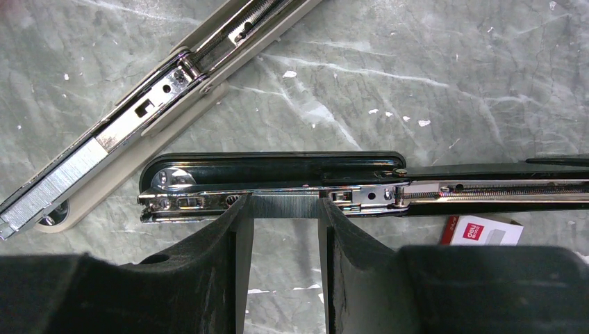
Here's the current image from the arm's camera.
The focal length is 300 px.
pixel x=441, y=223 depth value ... 18.9 cm
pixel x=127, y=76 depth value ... 17.4 cm
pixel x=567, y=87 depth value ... 17.0 cm
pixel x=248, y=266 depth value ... 12.7 cm
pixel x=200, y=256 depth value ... 7.5 cm
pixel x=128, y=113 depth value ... 15.2 cm
